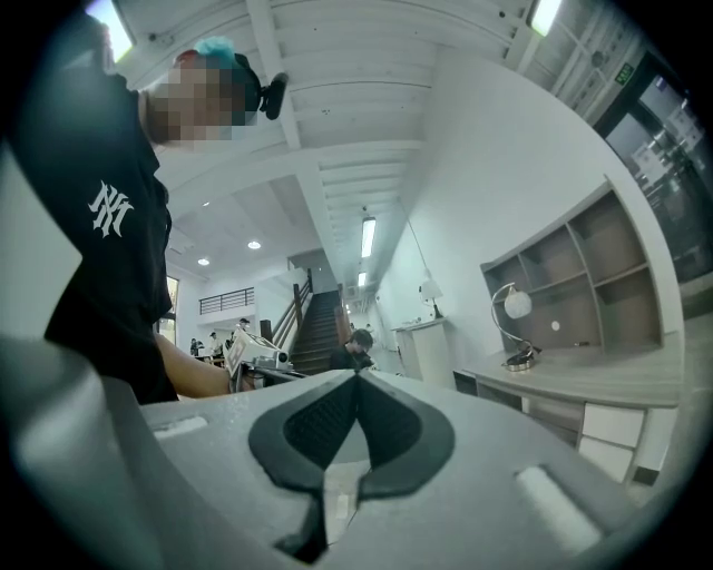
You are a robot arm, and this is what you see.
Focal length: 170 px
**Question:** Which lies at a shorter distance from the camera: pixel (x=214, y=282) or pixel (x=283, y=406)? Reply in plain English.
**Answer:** Pixel (x=283, y=406) is in front.

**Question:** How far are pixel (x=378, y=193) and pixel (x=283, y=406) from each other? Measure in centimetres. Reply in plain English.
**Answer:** It comes to 266 centimeters.

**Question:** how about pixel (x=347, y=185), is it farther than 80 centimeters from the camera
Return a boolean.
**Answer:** True

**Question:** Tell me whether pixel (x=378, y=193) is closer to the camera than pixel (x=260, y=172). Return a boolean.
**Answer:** False

